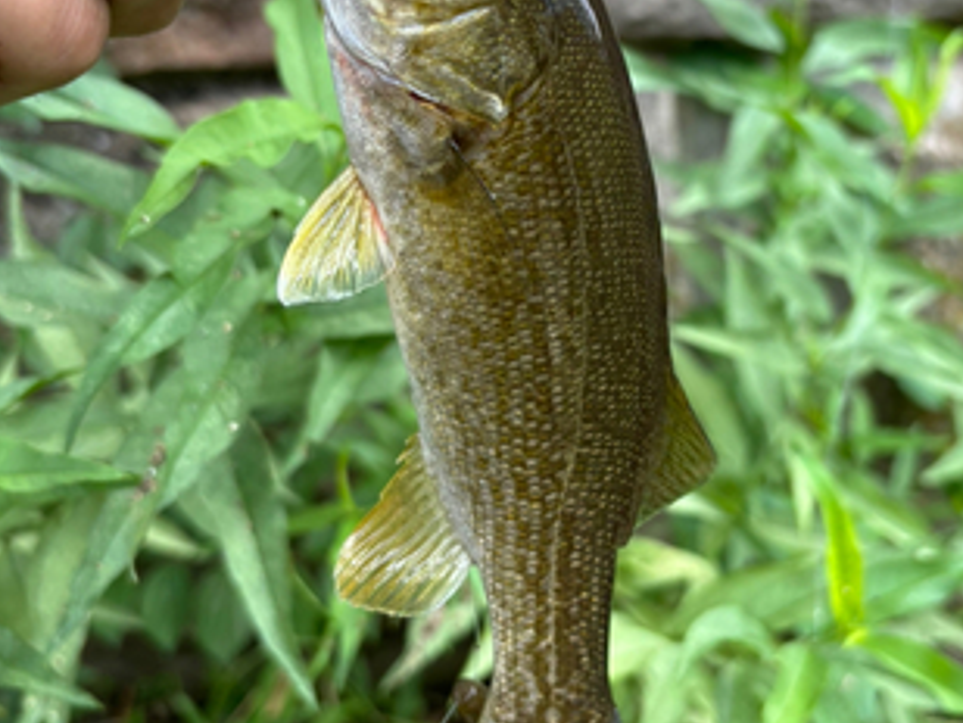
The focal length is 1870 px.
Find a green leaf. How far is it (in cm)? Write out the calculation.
Pixel: (253, 559)
Opposite edges: (219, 459), (310, 705)
Apparent size = √((310 - 219)² + (705 - 459)²) = 262 px
True size ≈ 6.5 cm
Distance from the camera = focal length · true size / apparent size = 1870 · 6.5 / 262 = 46.4 cm
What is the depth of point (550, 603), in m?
0.402
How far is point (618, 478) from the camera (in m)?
0.398
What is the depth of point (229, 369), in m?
0.447
